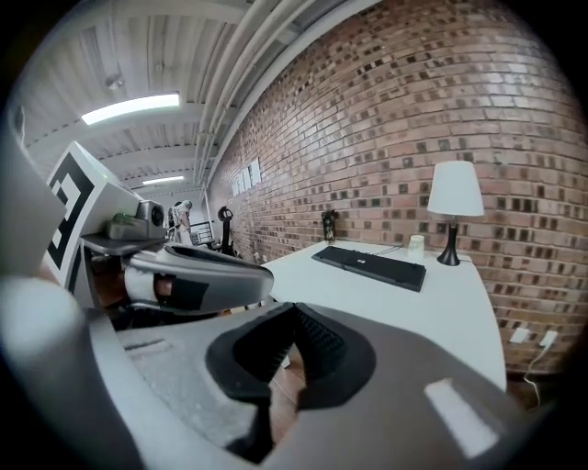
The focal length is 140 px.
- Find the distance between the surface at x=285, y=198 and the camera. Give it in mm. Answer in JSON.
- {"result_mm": 1245}
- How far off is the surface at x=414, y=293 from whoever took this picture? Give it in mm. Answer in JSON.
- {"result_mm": 284}
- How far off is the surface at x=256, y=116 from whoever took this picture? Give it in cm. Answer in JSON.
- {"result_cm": 132.7}
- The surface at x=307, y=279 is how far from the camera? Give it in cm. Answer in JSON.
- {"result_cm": 46.6}
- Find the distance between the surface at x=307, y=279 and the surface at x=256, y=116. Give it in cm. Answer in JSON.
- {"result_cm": 185.0}
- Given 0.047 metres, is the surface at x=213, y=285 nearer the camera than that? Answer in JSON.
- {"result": false}
